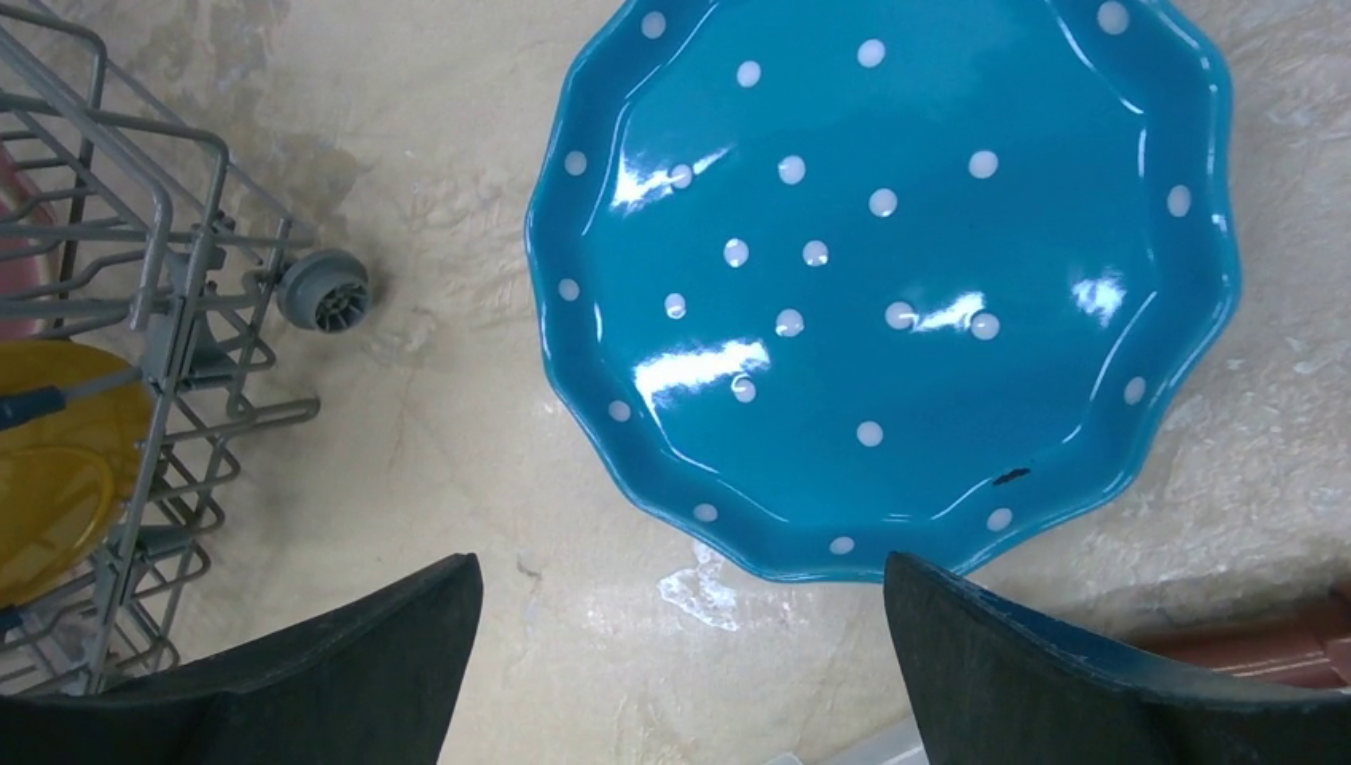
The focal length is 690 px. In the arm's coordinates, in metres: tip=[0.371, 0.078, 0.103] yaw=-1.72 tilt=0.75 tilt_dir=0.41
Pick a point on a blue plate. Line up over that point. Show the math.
Blue plate: pixel (880, 223)
Going straight down, the gripper lands at: (793, 475)
Error right in the picture ≈ 0.026 m
Error up in the picture ≈ 0.078 m
Picture right, in the arm's axes = (cos(yaw), sin(yaw)) = (cos(-1.72), sin(-1.72)) = (-0.149, -0.989)
Picture up, in the arm's axes = (-sin(yaw), cos(yaw)) = (0.989, -0.149)
Move = error right · picture right + error up · picture up = 0.026 · (-0.149, -0.989) + 0.078 · (0.989, -0.149) = (0.073, -0.037) m
New position = tip + move = (0.371, 0.078) + (0.073, -0.037) = (0.444, 0.041) m
Length of the move = √(0.073² + (-0.037)²) = 0.082 m
Already lined up (within 0.02 m)? 0.082 ≥ 0.02, so no
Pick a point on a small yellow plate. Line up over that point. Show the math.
Small yellow plate: pixel (67, 453)
Going straight down, the gripper lands at: (793, 475)
Error right in the picture ≈ -0.238 m
Error up in the picture ≈ 0.003 m
Picture right, in the arm's axes = (cos(yaw), sin(yaw)) = (cos(-1.72), sin(-1.72)) = (-0.149, -0.989)
Picture up, in the arm's axes = (-sin(yaw), cos(yaw)) = (0.989, -0.149)
Move = error right · picture right + error up · picture up = -0.238 · (-0.149, -0.989) + 0.003 · (0.989, -0.149) = (0.038, 0.235) m
New position = tip + move = (0.371, 0.078) + (0.038, 0.235) = (0.409, 0.313) m
Length of the move = √(0.038² + 0.235²) = 0.238 m
Already lined up (within 0.02 m)? 0.238 ≥ 0.02, so no
